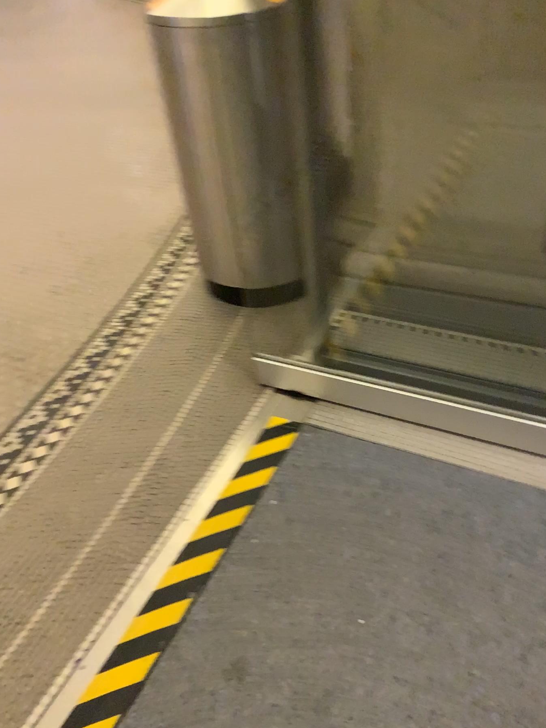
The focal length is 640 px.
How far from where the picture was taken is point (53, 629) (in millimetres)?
1481

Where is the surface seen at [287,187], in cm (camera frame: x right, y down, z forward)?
(5, -59, 212)

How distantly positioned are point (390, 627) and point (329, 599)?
0.15 metres

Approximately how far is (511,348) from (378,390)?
55cm

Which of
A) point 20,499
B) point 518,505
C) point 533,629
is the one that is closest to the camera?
point 533,629

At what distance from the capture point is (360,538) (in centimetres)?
159

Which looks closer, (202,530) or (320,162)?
(202,530)

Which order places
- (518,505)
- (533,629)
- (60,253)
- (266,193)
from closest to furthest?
(533,629) < (518,505) < (266,193) < (60,253)

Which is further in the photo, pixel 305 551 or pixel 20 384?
pixel 20 384

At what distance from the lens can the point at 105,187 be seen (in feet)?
11.6

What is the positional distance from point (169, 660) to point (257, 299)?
1.41 m

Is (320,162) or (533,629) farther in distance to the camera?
(320,162)

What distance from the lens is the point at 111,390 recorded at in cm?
214

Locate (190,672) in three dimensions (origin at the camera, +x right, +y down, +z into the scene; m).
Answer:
(-0.18, 0.66, 1.37)

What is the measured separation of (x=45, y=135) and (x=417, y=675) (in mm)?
4167

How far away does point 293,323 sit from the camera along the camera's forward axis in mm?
2346

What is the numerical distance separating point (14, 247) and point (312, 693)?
251 centimetres

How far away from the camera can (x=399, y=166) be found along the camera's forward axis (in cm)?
218

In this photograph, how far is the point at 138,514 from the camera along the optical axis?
5.65 feet

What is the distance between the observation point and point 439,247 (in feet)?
7.02

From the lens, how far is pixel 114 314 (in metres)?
2.51

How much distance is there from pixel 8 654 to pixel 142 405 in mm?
822

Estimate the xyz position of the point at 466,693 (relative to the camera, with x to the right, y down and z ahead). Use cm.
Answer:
(39, 66, 128)
